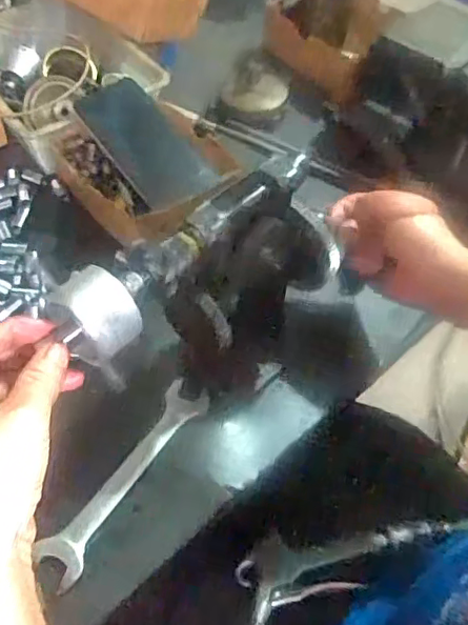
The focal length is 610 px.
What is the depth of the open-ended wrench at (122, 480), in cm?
43.6
